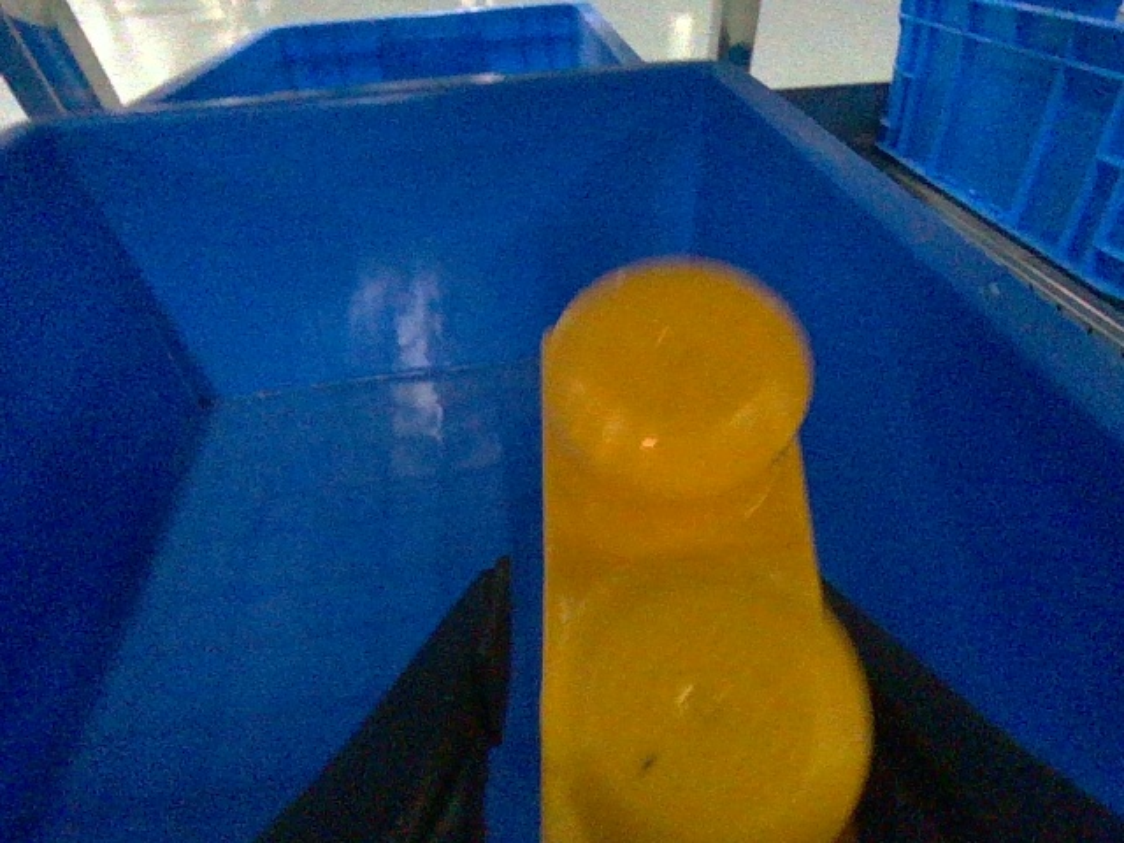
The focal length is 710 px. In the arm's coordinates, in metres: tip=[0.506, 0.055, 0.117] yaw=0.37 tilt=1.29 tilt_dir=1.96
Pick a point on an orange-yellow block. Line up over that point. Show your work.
Orange-yellow block: at (677, 580)
Going straight down, the gripper lands at: (637, 596)
Gap right in the picture ≈ 0.003 m
Gap up in the picture ≈ -0.013 m (measured in the arm's xy plane; from this camera angle, the point appears above the landing spot)
Picture right, in the arm's axes = (cos(yaw), sin(yaw)) = (cos(0.37), sin(0.37)) = (0.932, 0.362)
Picture up, in the arm's axes = (-sin(yaw), cos(yaw)) = (-0.362, 0.932)
Move = gap right × picture right + gap up × picture up = 0.003 × (0.932, 0.362) + (-0.013) × (-0.362, 0.932) = (0.008, -0.011) m
Target = tip + move = (0.506, 0.055) + (0.008, -0.011) = (0.514, 0.044) m
Distance to move = √(0.008² + (-0.011)²) = 0.014 m
Lined up already (within 0.02 m)? 0.014 < 0.02, so yes
